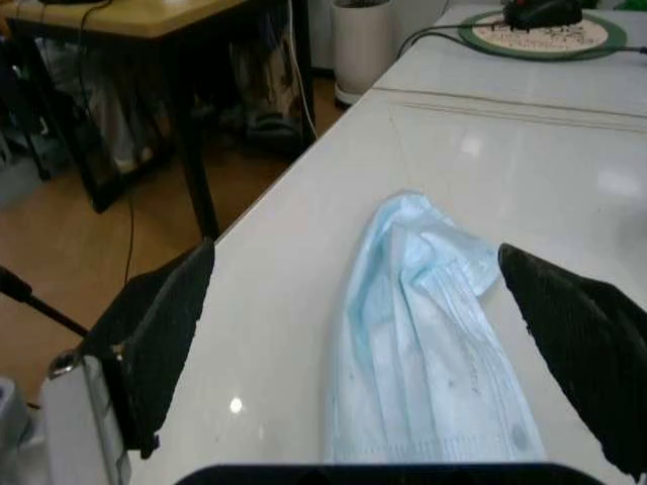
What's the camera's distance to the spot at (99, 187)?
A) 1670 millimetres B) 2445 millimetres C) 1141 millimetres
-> A) 1670 millimetres
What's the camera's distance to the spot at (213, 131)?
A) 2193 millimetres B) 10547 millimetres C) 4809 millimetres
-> A) 2193 millimetres
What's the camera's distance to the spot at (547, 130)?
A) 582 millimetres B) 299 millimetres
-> B) 299 millimetres
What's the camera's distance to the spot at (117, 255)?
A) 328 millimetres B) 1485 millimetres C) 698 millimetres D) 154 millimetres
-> B) 1485 millimetres
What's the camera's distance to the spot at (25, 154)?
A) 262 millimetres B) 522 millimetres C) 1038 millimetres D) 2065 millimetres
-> D) 2065 millimetres
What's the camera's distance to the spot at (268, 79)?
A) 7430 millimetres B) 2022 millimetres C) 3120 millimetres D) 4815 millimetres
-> B) 2022 millimetres
